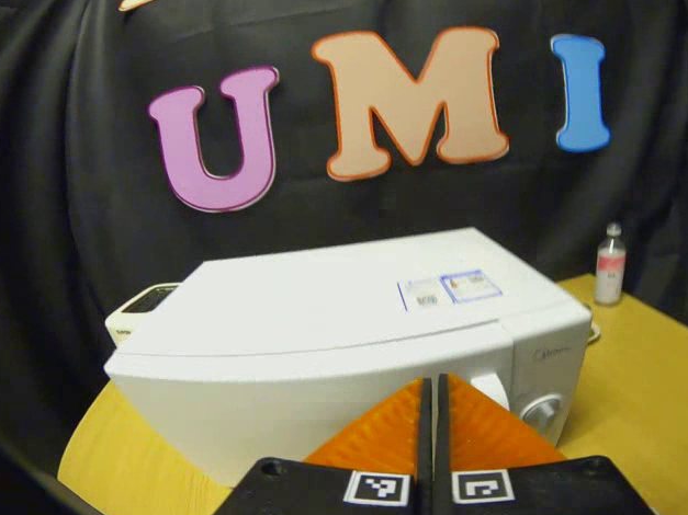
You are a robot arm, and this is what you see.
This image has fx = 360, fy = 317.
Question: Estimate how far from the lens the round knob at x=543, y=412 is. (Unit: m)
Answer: 0.233

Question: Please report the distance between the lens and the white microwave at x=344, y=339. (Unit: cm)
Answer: 24.2

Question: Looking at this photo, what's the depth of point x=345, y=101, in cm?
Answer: 55.3

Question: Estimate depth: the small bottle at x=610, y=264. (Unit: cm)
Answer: 50.0

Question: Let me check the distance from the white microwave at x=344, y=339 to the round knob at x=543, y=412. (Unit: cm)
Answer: 18.2

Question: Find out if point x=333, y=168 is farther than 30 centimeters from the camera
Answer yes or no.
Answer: yes

